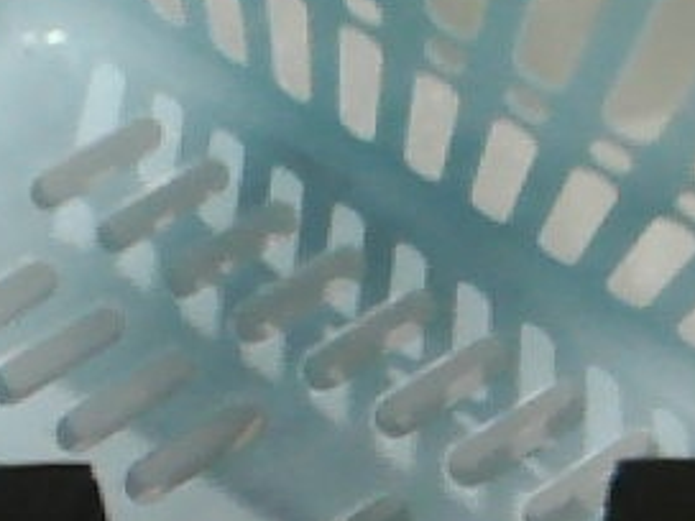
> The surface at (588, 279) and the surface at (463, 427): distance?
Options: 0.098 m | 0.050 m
0.050 m
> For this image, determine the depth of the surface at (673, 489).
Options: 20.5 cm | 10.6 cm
10.6 cm
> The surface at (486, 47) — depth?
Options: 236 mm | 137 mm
236 mm
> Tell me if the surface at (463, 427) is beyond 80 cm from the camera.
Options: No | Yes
No
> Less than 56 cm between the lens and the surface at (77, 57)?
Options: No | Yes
Yes
